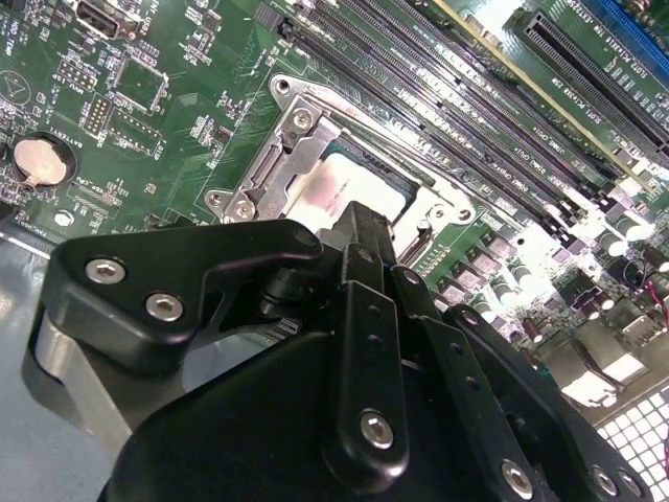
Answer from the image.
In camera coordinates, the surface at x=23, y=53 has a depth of 6 in.
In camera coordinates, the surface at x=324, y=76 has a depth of 6 in.
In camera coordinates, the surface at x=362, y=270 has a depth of 4 in.
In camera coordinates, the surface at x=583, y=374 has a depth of 8 in.
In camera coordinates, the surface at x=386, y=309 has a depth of 4 in.
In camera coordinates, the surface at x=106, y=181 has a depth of 7 in.
